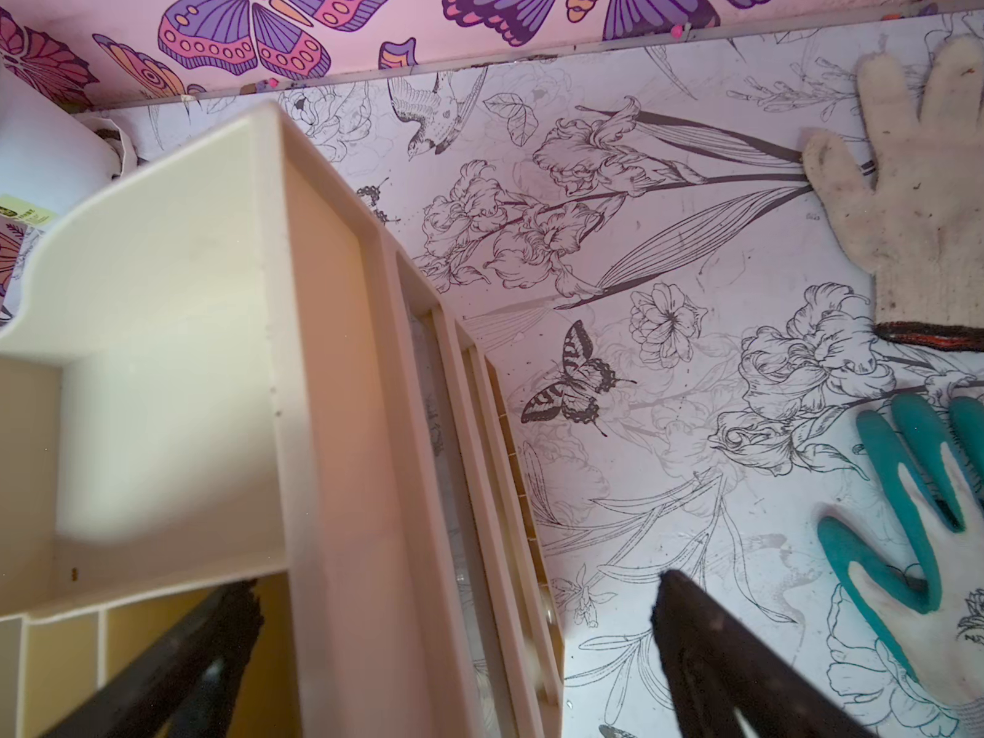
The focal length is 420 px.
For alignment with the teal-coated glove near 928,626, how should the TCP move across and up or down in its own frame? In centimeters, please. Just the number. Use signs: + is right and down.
27.6, 14.9
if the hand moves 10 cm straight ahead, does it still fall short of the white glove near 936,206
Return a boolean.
True
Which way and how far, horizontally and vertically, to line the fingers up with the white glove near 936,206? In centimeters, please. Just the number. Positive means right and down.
33.4, -5.0
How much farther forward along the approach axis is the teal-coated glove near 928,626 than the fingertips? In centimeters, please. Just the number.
9.2
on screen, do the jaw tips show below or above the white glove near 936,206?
Below
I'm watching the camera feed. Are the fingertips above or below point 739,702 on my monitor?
Above
